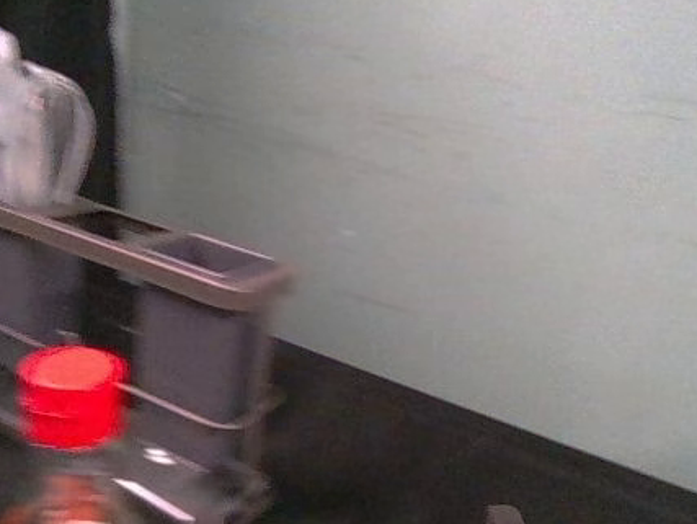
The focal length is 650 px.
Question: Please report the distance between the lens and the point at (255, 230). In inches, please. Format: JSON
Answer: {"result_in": 38.5}

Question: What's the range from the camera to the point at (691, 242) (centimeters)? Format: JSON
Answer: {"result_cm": 73.1}

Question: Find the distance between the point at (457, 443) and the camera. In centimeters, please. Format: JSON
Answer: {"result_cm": 51.5}

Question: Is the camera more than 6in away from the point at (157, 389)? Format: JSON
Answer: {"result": true}

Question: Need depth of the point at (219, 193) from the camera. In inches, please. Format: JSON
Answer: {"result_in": 39.1}

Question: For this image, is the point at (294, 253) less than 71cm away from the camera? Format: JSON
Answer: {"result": false}

